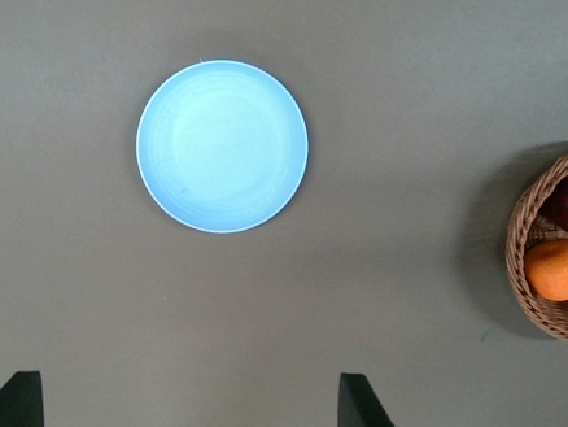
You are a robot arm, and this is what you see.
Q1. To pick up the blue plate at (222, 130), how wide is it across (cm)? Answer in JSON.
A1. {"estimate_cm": 19.6}

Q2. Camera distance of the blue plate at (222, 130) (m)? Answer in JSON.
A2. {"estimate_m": 0.597}

